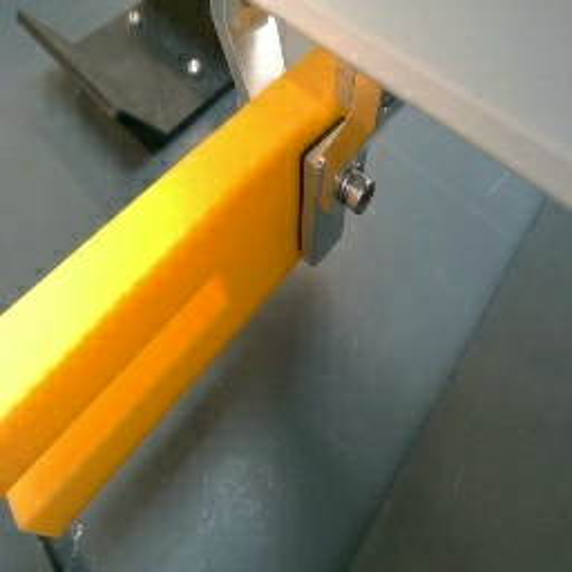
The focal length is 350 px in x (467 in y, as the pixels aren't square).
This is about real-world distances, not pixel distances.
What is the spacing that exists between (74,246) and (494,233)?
25.3cm

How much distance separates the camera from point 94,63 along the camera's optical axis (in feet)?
0.865

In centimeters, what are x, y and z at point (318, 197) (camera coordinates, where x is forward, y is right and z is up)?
(13.2, 1.5, 2.5)

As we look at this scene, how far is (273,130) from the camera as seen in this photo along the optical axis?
0.123m

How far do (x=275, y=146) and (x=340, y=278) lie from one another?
0.091m

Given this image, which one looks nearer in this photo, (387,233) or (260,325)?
(260,325)

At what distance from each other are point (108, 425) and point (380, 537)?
0.106m

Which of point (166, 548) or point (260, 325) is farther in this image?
point (260, 325)

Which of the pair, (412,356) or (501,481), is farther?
(412,356)

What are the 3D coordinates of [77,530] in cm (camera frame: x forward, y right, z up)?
(14.7, -8.6, -7.8)

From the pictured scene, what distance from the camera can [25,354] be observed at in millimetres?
93

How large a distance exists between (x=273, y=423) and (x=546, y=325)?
12.6 centimetres

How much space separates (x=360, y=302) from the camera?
0.191 meters

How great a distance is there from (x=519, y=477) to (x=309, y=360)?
92mm

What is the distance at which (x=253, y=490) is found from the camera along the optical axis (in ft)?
0.505

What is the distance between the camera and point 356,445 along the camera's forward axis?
6.35 inches

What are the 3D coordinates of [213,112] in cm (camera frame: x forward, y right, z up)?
(25.4, -4.8, 9.5)

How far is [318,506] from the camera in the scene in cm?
15.1

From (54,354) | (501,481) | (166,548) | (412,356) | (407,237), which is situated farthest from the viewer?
(407,237)

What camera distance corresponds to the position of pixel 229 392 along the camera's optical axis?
172mm

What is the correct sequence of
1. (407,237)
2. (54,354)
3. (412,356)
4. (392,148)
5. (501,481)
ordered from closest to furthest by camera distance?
(54,354)
(501,481)
(412,356)
(407,237)
(392,148)

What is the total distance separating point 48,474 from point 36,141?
20.3 centimetres

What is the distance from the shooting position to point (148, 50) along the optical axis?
27.2cm
